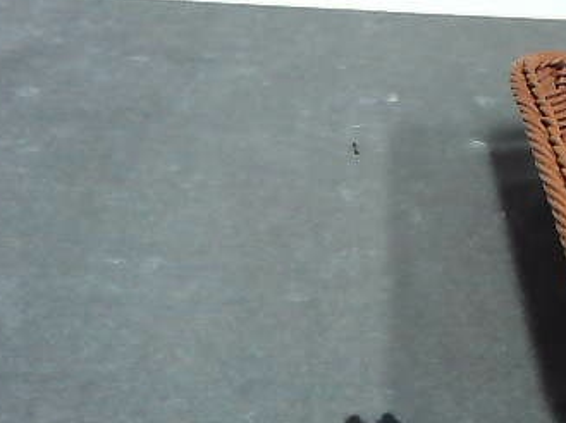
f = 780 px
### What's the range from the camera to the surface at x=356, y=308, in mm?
344 mm

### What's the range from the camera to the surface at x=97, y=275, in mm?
367 mm

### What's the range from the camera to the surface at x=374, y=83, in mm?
572 mm

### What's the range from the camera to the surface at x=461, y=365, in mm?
311 mm

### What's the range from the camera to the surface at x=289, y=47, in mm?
637 mm

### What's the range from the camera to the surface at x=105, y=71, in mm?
584 mm

